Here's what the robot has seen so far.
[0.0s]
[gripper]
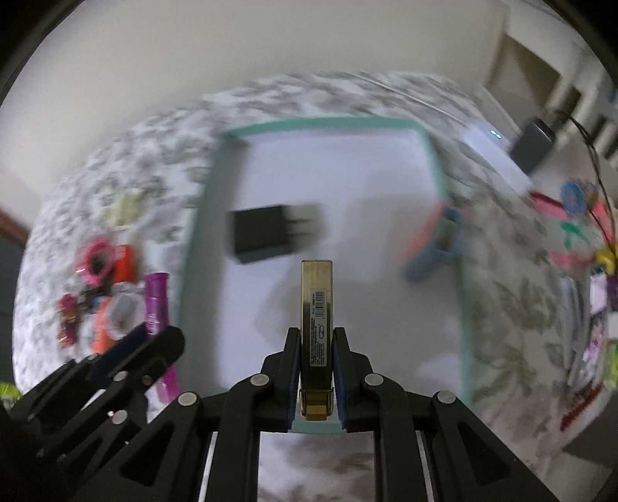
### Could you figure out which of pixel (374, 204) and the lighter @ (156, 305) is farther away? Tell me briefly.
Pixel (374, 204) is deeper.

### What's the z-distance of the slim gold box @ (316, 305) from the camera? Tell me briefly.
I'd say 11.2cm.

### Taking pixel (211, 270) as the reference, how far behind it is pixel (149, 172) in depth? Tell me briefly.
Looks like 6.5cm.

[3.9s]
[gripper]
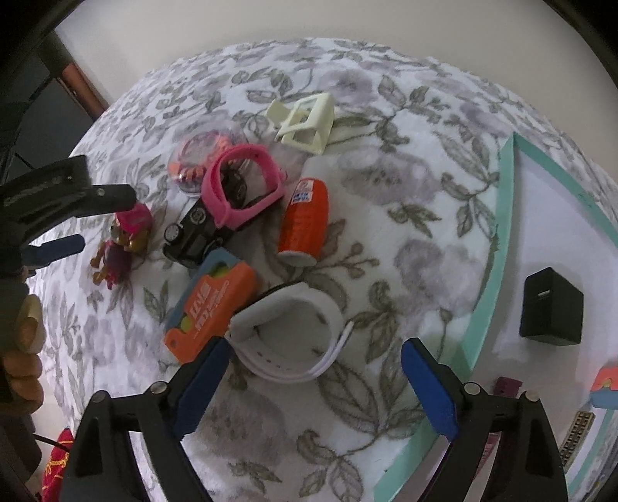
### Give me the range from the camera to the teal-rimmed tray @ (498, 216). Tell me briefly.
About 12.7cm.

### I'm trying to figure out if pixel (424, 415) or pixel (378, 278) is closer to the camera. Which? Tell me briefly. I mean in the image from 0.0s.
It looks like pixel (424, 415) is nearer.

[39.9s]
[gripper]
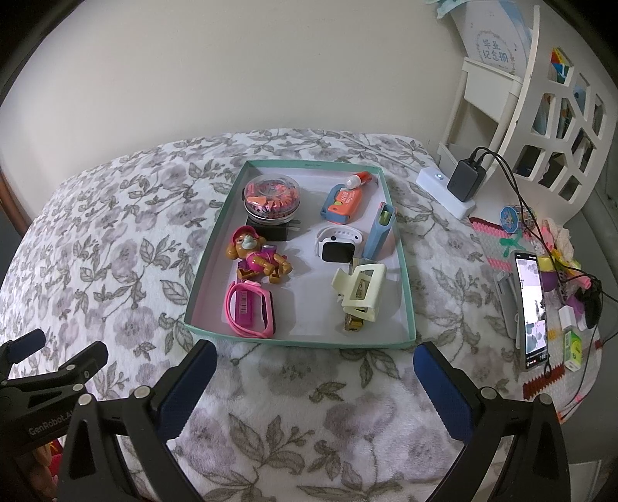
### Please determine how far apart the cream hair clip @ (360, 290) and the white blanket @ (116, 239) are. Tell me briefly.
Just about 40.2cm.

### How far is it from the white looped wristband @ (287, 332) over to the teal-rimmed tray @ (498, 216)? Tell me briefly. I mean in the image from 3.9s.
Somewhere around 16.3cm.

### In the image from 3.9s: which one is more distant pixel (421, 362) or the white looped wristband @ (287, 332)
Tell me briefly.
The white looped wristband @ (287, 332), it's more distant.

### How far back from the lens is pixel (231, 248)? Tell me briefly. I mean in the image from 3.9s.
Looks like 15.3cm.

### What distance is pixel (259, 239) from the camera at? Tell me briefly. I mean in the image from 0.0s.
I'd say 18.3cm.

